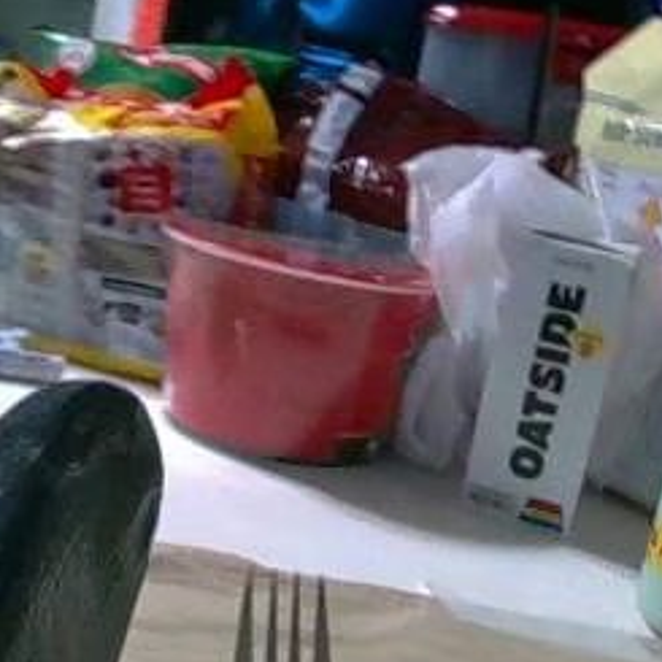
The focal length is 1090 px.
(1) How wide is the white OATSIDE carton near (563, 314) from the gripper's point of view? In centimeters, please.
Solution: 4.6 centimeters
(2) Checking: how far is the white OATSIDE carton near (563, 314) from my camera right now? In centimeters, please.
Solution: 42.5 centimeters
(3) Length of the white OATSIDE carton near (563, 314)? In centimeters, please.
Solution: 11.7 centimeters
